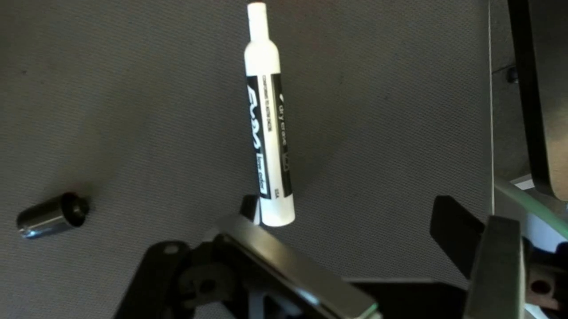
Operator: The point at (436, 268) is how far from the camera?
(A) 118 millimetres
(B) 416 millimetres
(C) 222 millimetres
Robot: C
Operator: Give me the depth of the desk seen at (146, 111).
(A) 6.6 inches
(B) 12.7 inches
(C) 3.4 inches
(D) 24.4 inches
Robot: A
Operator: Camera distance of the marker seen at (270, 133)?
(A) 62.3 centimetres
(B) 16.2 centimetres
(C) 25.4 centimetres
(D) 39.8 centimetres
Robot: B
